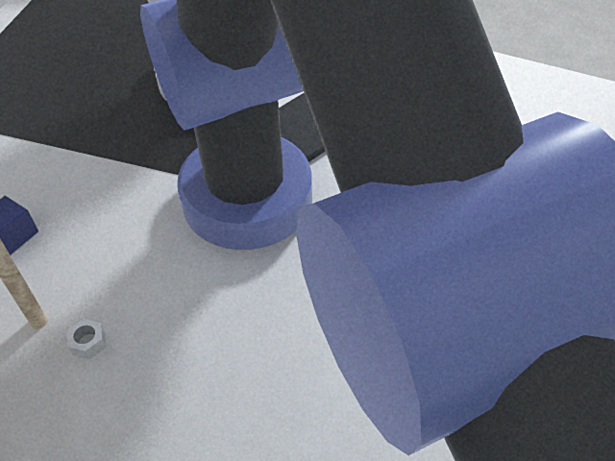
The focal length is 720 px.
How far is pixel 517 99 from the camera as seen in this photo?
73.8cm

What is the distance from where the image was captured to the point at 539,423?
21.6cm

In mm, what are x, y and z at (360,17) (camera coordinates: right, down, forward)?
(17, -68, 231)

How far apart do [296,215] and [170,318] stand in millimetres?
135

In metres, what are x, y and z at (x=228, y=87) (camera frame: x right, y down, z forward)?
(-0.054, -0.097, 0.494)

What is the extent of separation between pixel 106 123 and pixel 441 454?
453 millimetres

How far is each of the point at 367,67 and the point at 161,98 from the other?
1.807 feet

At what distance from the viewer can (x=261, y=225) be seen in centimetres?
60.0

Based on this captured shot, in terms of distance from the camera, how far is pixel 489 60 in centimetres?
23.8

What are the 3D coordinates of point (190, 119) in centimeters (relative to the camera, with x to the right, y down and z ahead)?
(-8.1, -7.7, 50.3)

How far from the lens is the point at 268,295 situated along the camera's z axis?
1.958ft

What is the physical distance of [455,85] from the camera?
0.227 m

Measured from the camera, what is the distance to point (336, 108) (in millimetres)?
239

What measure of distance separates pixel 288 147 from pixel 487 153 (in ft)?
1.429

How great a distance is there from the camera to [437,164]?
22.3 cm

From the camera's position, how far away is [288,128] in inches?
27.74
